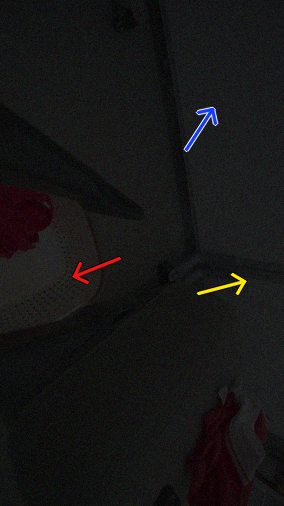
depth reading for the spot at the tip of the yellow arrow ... 733 mm
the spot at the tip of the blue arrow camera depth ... 556 mm
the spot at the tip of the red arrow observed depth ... 443 mm
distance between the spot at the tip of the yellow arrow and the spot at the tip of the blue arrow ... 587 mm
